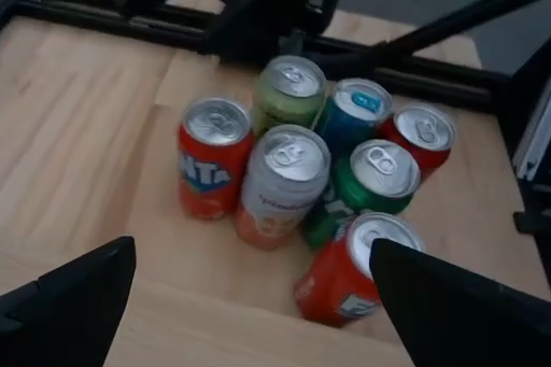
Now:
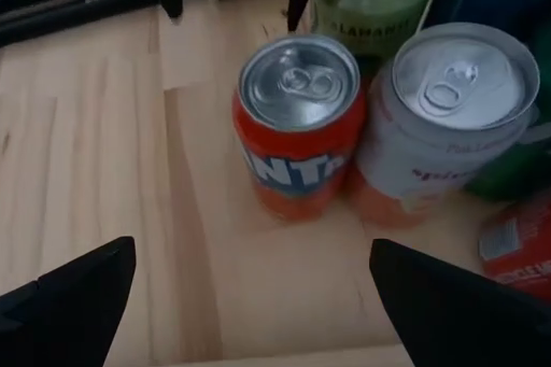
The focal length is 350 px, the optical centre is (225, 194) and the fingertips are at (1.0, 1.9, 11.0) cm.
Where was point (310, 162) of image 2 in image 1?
[207, 165]
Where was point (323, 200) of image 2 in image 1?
[214, 205]
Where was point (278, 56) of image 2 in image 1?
[214, 104]
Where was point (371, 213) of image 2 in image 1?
[242, 231]
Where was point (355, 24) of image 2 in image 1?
[269, 110]
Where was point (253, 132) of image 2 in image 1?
[183, 136]
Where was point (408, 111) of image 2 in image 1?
[263, 159]
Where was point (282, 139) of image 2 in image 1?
[196, 145]
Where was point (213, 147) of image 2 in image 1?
[167, 150]
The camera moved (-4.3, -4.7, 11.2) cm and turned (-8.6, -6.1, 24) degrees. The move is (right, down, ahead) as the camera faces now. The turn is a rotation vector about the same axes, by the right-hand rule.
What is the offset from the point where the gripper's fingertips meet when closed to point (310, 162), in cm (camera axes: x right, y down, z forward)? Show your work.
Same point in image 1: (207, 165)
Lens distortion: small
Without the rotation = (207, 165) rotated by (8.6, 6.1, -24) degrees = (222, 115)
Disparity in x = 222 - 310 = -88 px
Pixels from centre = 222 - 225 = -3 px
Depth = (focal length × move right - pixels from centre × move ahead) / disparity = (350 × (-4.3) - (-3) × 11.2) / (-88) = (-1505 - (-33.6)) / (-88) = -1471.4 / (-88) = 16.7 cm
Right of the camera = (x - centre x) × depth / focal length = (310 - 225) × 16.7 / 350 = 4.1 cm
Down from the camera = (y - centre y) × depth / focal length = (162 - 194) × 16.7 / 350 = -1.5 cm
From the fingertips = (right, down, depth) - fingertips = (4.1, -1.5, 16.7) - (1.0, 1.9, 11.0) = (3.1, -3.4, 5.7) cm
Between the fingers? no
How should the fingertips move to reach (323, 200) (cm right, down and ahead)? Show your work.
Same point in image 1: (214, 205)
Lens distortion: small
Without the rotation = (214, 205) rotated by (8.6, 6.1, -24) degrees = (245, 150)
Disparity in x = 245 - 323 = -78 px
Pixels from centre = 245 - 225 = 20 px
Depth = (focal length × move right - pixels from centre × move ahead) / disparity = (350 × (-4.3) - 20 × 11.2) / (-78) = (-1505 - 224) / (-78) = -1729 / (-78) = 22.2 cm
Right of the camera = (x - centre x) × depth / focal length = (323 - 225) × 22.2 / 350 = 6.2 cm
Down from the camera = (y - centre y) × depth / focal length = (200 - 194) × 22.2 / 350 = 0.4 cm
From the fingertips = (right, down, depth) - fingertips = (6.2, 0.4, 22.2) - (1.0, 1.9, 11.0) = (5.2, -1.5, 11.2) cm
Between the fingers? no
